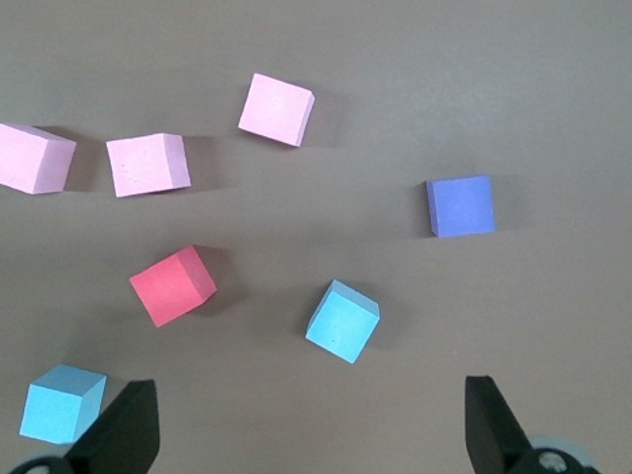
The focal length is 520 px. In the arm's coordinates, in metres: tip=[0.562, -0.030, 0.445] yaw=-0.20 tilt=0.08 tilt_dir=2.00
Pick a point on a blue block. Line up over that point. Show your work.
Blue block: at (345, 322)
Going straight down, the gripper lands at: (351, 227)
Error right in the image ≈ -0.007 m
Error up in the image ≈ -0.095 m
Image right, in the arm's axes = (cos(yaw), sin(yaw)) = (cos(-0.20), sin(-0.20)) = (0.980, -0.199)
Image up, in the arm's axes = (-sin(yaw), cos(yaw)) = (0.199, 0.980)
Move = error right × image right + error up × image up = -0.007 × (0.980, -0.199) + (-0.095) × (0.199, 0.980) = (-0.026, -0.092) m
New position = tip + move = (0.562, -0.030) + (-0.026, -0.092) = (0.536, -0.122) m
Distance to move = √((-0.026)² + (-0.092)²) = 0.096 m
Lined up before the move (within 0.02 m)? 0.096 ≥ 0.02, so no
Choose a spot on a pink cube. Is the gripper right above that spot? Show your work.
Pink cube: at (176, 285)
Going straight down, the gripper lands at: (351, 227)
Error right in the image ≈ -0.187 m
Error up in the image ≈ -0.053 m
Image right, in the arm's axes = (cos(yaw), sin(yaw)) = (cos(-0.20), sin(-0.20)) = (0.980, -0.199)
Image up, in the arm's axes = (-sin(yaw), cos(yaw)) = (0.199, 0.980)
Move = error right × image right + error up × image up = -0.187 × (0.980, -0.199) + (-0.053) × (0.199, 0.980) = (-0.194, -0.015) m
New position = tip + move = (0.562, -0.030) + (-0.194, -0.015) = (0.368, -0.045) m
Distance to move = √((-0.194)² + (-0.015)²) = 0.195 m
Lined up (within 0.02 m)? 0.195 ≥ 0.02, so no
